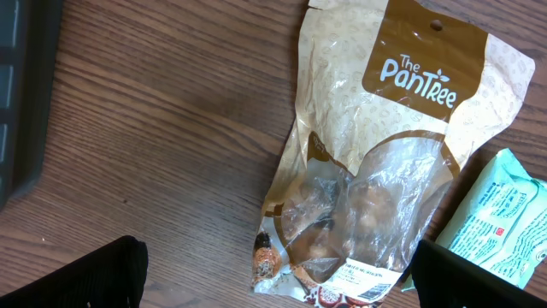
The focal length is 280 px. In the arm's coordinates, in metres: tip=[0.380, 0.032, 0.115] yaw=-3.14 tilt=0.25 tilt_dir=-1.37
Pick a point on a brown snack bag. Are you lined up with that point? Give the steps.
Brown snack bag: at (413, 80)
Spot straight below the gripper: (281, 168)
Error right in the picture ≈ 0.075 m
Error up in the picture ≈ 0.062 m
Picture right, in the arm's axes = (cos(yaw), sin(yaw)) = (cos(-3.14), sin(-3.14)) = (-1.000, -0.002)
Picture up, in the arm's axes = (-sin(yaw), cos(yaw)) = (0.002, -1.000)
Move = error right * picture right + error up * picture up = 0.075 * (-1.000, -0.002) + 0.062 * (0.002, -1.000) = (-0.075, -0.062) m
Target = tip + move = (0.380, 0.032) + (-0.075, -0.062) = (0.305, -0.030) m
Length of the move = sqrt((-0.075)^2 + (-0.062)^2) = 0.097 m
Lined up (within 0.02 m)? 0.097 >= 0.02, so no
